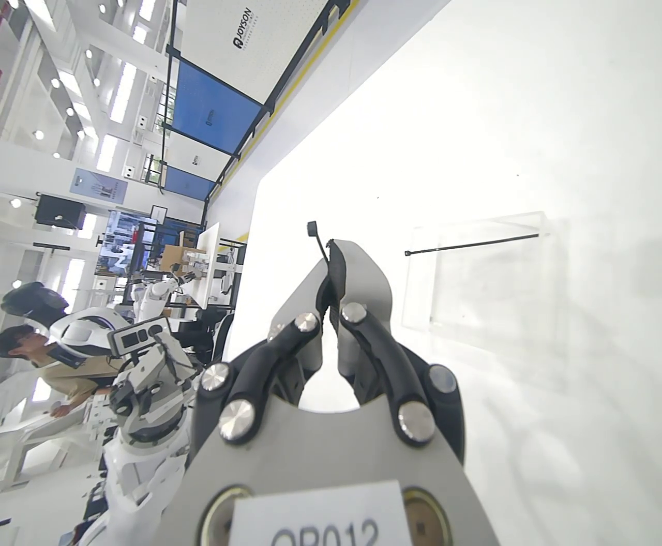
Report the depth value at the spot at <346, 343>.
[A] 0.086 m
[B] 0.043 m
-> A
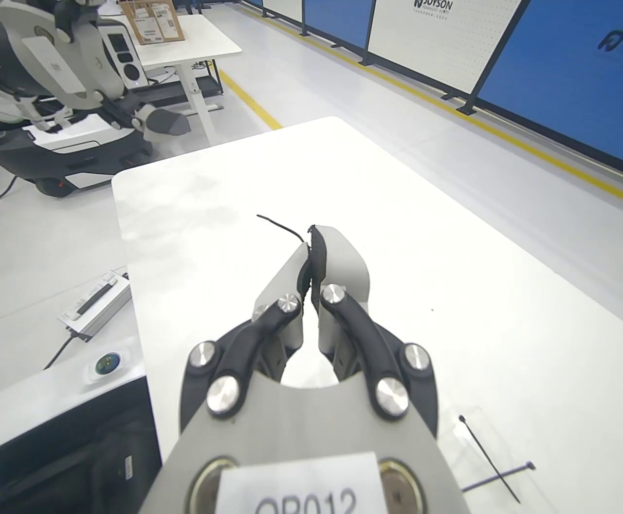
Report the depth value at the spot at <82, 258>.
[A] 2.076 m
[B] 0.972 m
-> B
